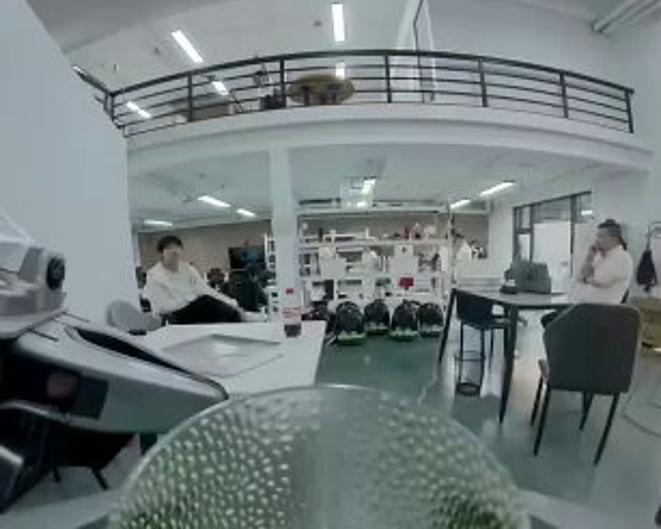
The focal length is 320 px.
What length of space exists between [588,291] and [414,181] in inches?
155.79

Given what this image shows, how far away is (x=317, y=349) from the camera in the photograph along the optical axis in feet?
2.85

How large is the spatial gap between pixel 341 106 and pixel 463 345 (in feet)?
9.70

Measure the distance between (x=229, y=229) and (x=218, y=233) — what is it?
0.26 m

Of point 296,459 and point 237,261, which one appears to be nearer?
point 296,459

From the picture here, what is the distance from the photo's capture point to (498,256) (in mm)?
6227

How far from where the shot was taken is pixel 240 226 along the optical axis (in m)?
6.91

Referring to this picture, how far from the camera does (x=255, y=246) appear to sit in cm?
693.5

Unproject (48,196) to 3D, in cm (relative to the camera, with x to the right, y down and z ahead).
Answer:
(-154.0, -44.6, 148.0)

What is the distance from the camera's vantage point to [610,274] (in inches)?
75.71

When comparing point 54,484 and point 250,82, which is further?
point 250,82

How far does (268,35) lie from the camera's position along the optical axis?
5.16m

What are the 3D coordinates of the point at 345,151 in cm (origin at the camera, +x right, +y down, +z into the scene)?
(19.3, -145.1, 418.0)

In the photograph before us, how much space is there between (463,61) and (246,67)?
9.404 ft

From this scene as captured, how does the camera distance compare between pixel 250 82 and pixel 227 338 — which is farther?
pixel 250 82

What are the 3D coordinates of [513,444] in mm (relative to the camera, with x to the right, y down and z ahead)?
(990, 911, 1417)

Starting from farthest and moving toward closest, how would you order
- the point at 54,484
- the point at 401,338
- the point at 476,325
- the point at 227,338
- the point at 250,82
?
the point at 250,82, the point at 401,338, the point at 476,325, the point at 54,484, the point at 227,338

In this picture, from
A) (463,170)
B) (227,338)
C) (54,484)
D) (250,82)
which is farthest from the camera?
(463,170)

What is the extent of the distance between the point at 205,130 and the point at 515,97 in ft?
12.84

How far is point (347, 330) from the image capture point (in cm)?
336.6

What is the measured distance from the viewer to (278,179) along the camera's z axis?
390.8 centimetres

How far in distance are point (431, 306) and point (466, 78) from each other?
9.722 ft

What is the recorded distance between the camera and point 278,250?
3899 mm
